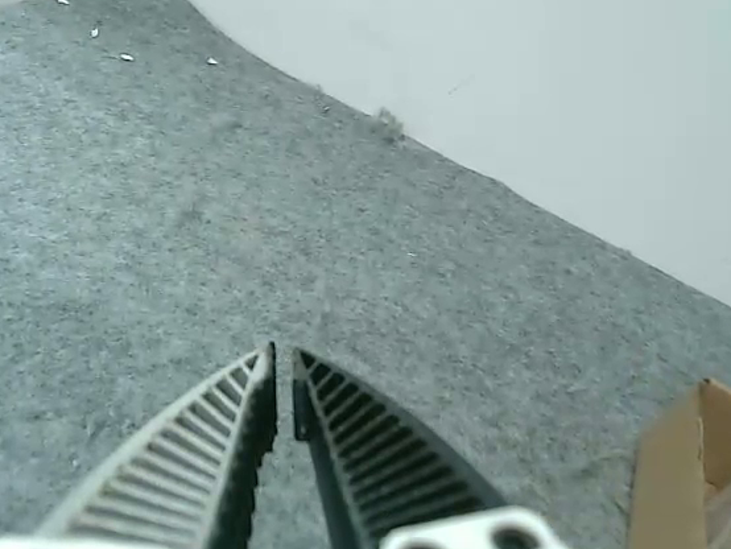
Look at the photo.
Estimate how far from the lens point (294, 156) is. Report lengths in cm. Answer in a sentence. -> The range from the camera to point (294, 156) is 33.9 cm.
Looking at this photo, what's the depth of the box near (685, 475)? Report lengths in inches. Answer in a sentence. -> Relative to the camera, the box near (685, 475) sits at a depth of 9.4 in.
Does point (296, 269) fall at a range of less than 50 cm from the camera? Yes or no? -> Yes.
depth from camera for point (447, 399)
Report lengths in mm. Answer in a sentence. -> The camera sees point (447, 399) at a depth of 256 mm.
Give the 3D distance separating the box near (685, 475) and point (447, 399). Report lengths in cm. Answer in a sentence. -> A string stretched from the box near (685, 475) to point (447, 399) would measure 9.5 cm.
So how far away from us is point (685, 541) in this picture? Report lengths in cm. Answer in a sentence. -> Relative to the camera, point (685, 541) sits at a depth of 21.5 cm.
